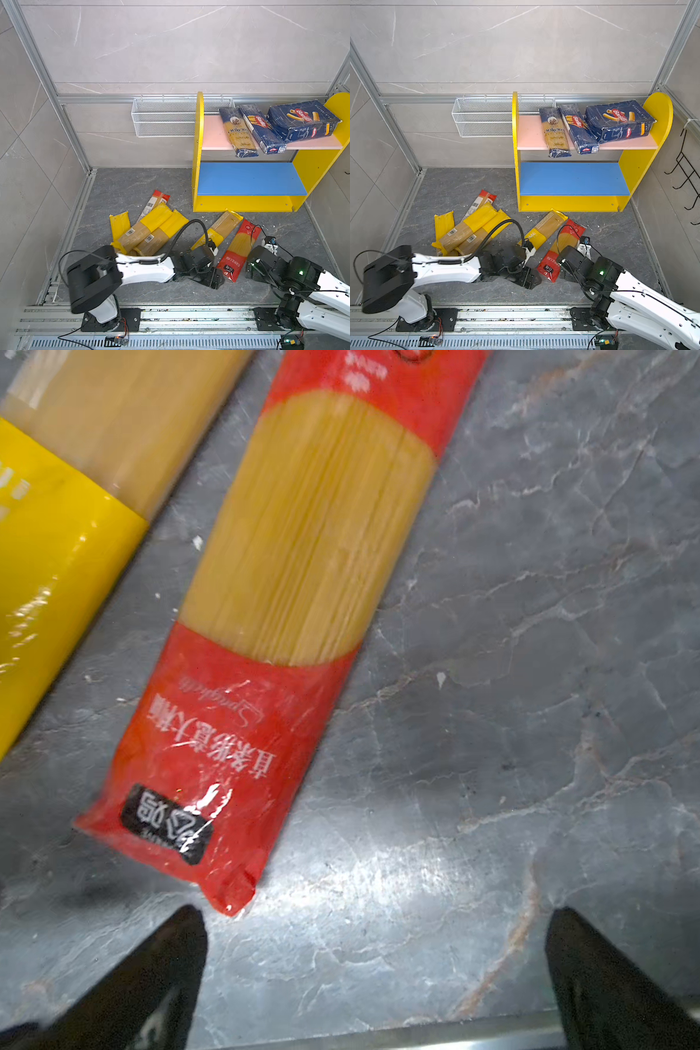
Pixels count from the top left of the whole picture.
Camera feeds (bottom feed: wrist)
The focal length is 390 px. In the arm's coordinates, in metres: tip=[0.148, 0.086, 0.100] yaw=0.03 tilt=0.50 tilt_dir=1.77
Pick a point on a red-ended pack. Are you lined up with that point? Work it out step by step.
Red-ended pack: pixel (302, 591)
Where the gripper would land: (393, 816)
Offset right in the picture ~ -0.038 m
Offset up in the picture ~ 0.096 m
Picture right, in the arm's axes = (cos(yaw), sin(yaw)) = (cos(0.03), sin(0.03)) = (1.000, 0.030)
Picture up, in the arm's axes = (-sin(yaw), cos(yaw)) = (-0.030, 1.000)
Move = offset right * picture right + offset up * picture up = -0.038 * (1.000, 0.030) + 0.096 * (-0.030, 1.000) = (-0.041, 0.095) m
Target = tip + move = (0.148, 0.086) + (-0.041, 0.095) = (0.107, 0.181) m
Distance to move = sqrt((-0.041)**2 + 0.095**2) = 0.103 m
Lined up (within 0.02 m)? 0.103 >= 0.02, so no
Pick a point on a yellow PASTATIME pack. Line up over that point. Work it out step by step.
Yellow PASTATIME pack: pixel (24, 562)
Where the gripper would land: (393, 816)
Offset right in the picture ~ -0.165 m
Offset up in the picture ~ 0.111 m
Picture right, in the arm's axes = (cos(yaw), sin(yaw)) = (cos(0.03), sin(0.03)) = (1.000, 0.030)
Picture up, in the arm's axes = (-sin(yaw), cos(yaw)) = (-0.030, 1.000)
Move = offset right * picture right + offset up * picture up = -0.165 * (1.000, 0.030) + 0.111 * (-0.030, 1.000) = (-0.168, 0.106) m
Target = tip + move = (0.148, 0.086) + (-0.168, 0.106) = (-0.020, 0.192) m
Distance to move = sqrt((-0.168)**2 + 0.106**2) = 0.199 m
Lined up before the move (within 0.02 m)? 0.199 >= 0.02, so no
